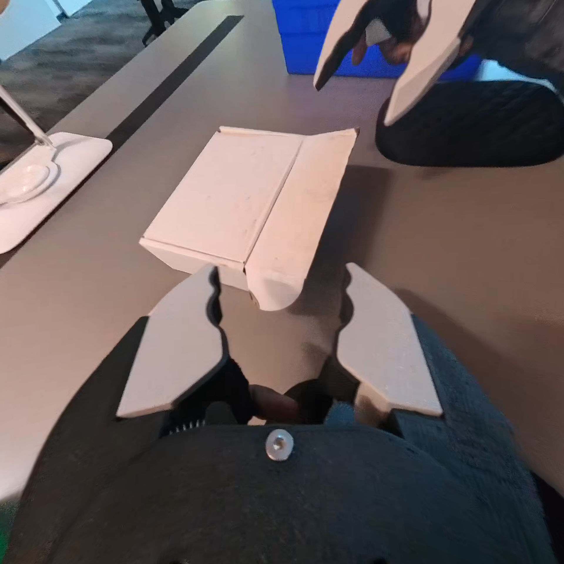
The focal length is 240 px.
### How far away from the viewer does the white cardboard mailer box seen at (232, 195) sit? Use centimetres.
21.1

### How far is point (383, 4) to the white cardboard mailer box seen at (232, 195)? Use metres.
0.182

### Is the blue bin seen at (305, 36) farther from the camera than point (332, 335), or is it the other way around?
blue bin seen at (305, 36)

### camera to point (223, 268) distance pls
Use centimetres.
18.9

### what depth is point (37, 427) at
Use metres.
0.201

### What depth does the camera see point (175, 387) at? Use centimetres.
6.4

